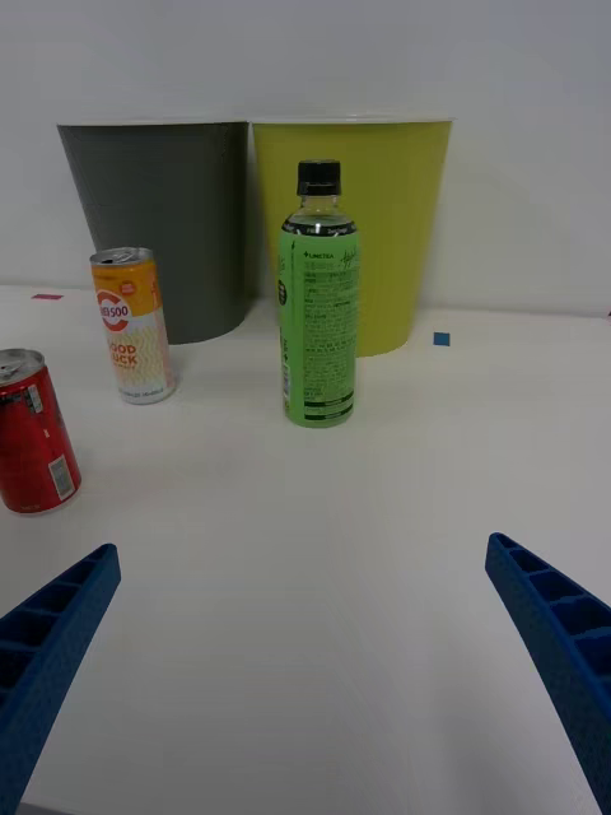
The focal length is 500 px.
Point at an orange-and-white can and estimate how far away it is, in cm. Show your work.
Pixel: (131, 326)
Edge pixels: (119, 249), (147, 404)
Size in the image = sqrt((147 - 119)^2 + (404 - 249)^2) = 158 px
Real size ≈ 14.0 cm
Depth = focal length * real size / size in the image = 500 * 14.0 / 158 = 44.3 cm
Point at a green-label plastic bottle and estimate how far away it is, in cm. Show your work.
Pixel: (317, 301)
Edge pixels: (313, 427), (321, 164)
Size in the image = sqrt((321 - 313)^2 + (427 - 164)^2) = 263 px
Real size ≈ 20.4 cm
Depth = focal length * real size / size in the image = 500 * 20.4 / 263 = 38.8 cm
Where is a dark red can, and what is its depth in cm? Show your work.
Pixel: (35, 431)
Edge pixels: (40, 354), (40, 512)
Size in the image = 512 - 354 = 158 px
Real size ≈ 10.8 cm
Depth = focal length * real size / size in the image = 500 * 10.8 / 158 = 34.2 cm
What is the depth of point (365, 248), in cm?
47.8
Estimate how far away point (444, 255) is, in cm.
64.7
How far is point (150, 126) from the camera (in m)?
0.44
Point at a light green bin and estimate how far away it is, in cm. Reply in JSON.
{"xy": [371, 215], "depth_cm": 46.0}
